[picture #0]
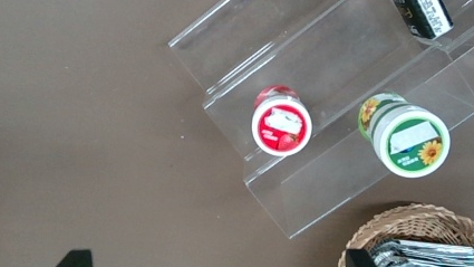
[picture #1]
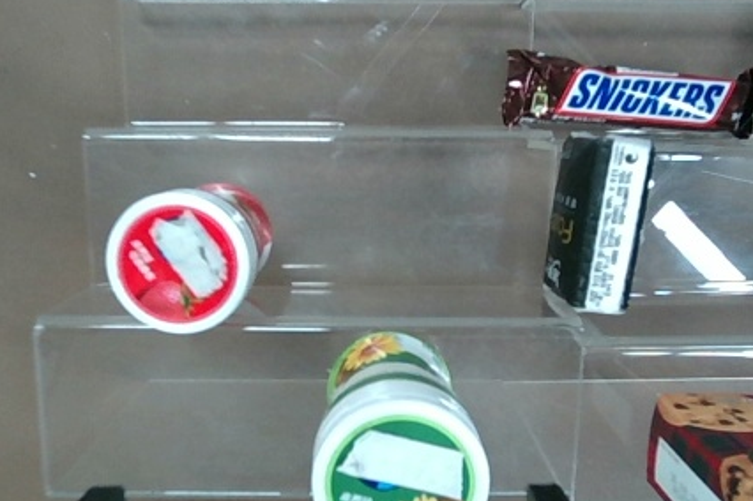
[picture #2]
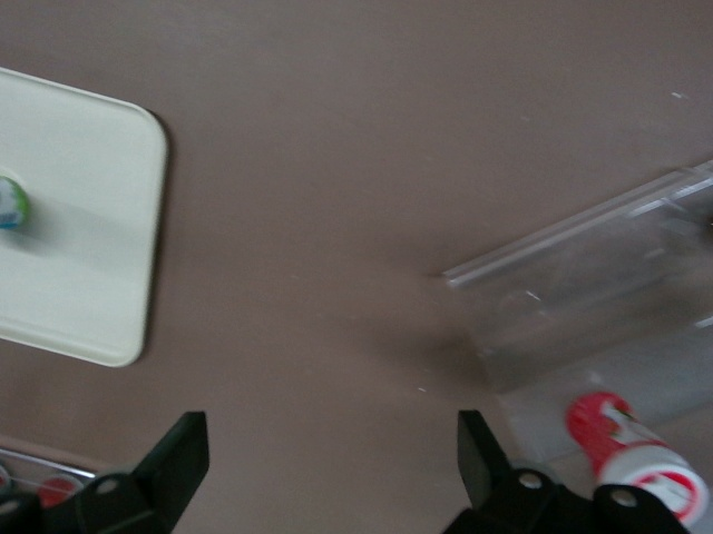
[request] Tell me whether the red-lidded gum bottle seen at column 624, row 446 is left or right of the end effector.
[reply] Right.
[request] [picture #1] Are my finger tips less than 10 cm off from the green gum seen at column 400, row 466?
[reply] Yes.
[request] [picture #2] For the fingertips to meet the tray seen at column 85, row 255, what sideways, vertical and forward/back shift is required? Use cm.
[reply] 26.7 cm left, 3.1 cm up and 27.4 cm forward.
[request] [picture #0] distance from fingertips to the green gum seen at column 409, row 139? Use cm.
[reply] 22.3 cm.
